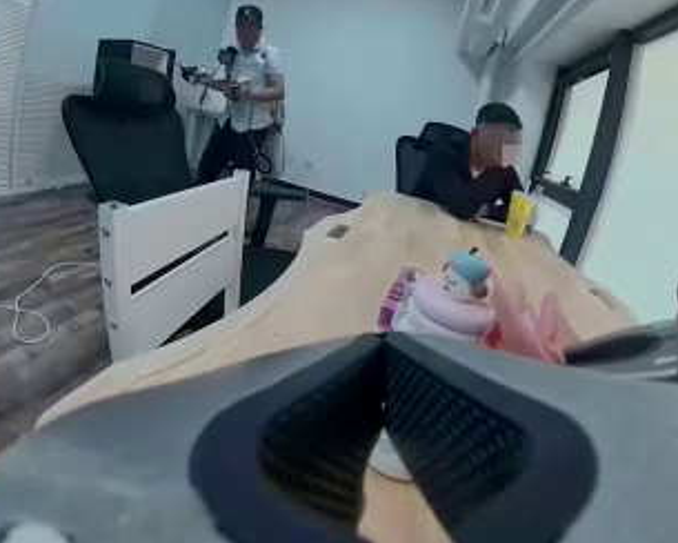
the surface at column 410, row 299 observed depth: 0.26 metres
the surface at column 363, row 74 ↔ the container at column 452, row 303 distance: 3.51 metres
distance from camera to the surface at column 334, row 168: 3.54 metres
